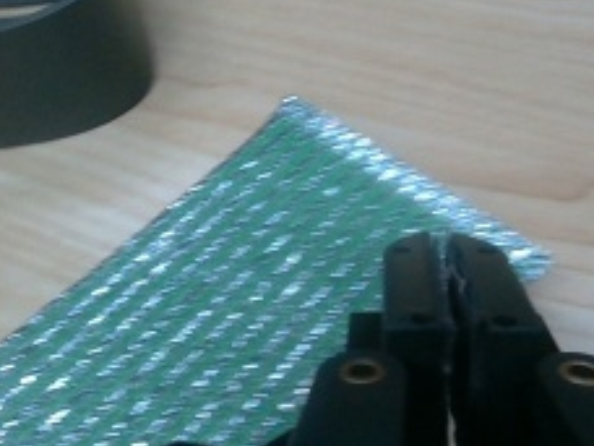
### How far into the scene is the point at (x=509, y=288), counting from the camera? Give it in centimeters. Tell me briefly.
It's roughly 8.3 cm from the lens.

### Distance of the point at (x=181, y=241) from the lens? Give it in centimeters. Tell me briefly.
Depth: 17.0 cm.

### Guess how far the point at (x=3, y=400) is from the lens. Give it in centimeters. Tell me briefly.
The depth is 15.0 cm.

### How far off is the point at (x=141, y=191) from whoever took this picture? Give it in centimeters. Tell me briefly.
18.5 cm, roughly.

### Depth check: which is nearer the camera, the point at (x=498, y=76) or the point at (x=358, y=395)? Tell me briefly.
The point at (x=358, y=395) is closest.

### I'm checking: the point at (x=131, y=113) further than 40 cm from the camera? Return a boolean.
False

